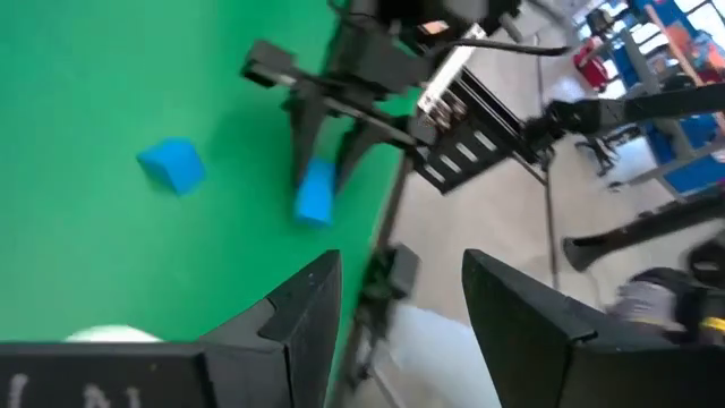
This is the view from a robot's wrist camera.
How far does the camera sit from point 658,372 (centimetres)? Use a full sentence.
Seen from the camera, point 658,372 lies at a depth of 4.2 centimetres.

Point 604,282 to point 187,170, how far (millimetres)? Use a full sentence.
The real-world distance between point 604,282 and point 187,170 is approximately 3096 millimetres.

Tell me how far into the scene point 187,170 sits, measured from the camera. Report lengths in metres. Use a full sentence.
The depth of point 187,170 is 0.294 metres.

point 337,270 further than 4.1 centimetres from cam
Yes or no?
Yes.

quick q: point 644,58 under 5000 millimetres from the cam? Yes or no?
Yes.

